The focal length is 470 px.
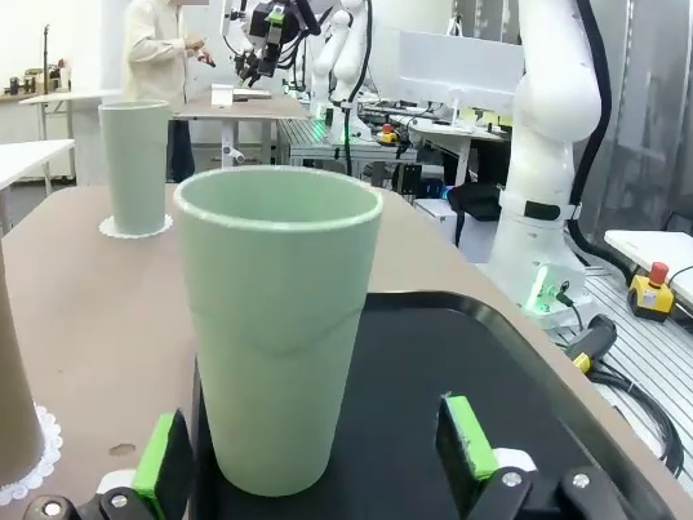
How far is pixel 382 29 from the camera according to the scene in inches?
188.95

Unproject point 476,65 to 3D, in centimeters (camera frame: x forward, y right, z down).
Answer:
(204.6, 63.0, -92.4)

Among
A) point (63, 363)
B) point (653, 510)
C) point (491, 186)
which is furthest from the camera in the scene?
point (491, 186)

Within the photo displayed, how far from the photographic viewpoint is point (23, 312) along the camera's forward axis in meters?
0.35

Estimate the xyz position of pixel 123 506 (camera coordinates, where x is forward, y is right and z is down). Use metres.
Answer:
(0.077, -0.044, 0.050)

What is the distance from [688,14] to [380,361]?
3.25 m

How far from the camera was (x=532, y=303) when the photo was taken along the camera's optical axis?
2.327 feet

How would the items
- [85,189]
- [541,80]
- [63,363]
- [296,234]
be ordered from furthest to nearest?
[85,189] → [541,80] → [63,363] → [296,234]

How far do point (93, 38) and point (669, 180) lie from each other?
13.937ft

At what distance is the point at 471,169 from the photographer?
2324 millimetres

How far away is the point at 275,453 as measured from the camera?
0.688ft

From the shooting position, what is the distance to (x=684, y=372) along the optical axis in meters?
0.60

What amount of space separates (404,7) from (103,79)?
337.1 cm

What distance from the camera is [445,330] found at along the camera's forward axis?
0.40 metres

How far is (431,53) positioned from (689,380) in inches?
75.90

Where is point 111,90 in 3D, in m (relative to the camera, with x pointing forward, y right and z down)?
(3.073, -1.762, -1.285)

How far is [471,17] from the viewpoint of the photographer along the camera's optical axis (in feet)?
15.77

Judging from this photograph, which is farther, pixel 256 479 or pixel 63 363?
pixel 63 363

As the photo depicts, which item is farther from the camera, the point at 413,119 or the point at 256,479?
the point at 413,119

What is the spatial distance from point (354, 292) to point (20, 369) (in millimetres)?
183

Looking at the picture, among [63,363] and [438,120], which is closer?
[63,363]

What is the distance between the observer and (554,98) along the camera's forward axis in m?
0.57

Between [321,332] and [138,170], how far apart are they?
16.09 inches
